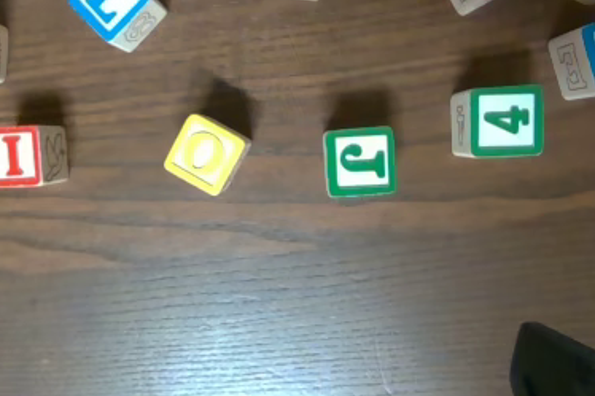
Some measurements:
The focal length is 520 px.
On a slide of this picture viewed from its reverse side, which way from the yellow-faced cube at column 209, row 150 is the green-faced cube at column 495, row 112, left or right? left
From the camera's angle, does the green-faced cube at column 495, row 112 head right if it's pushed at the yellow-faced cube at column 209, row 150? no
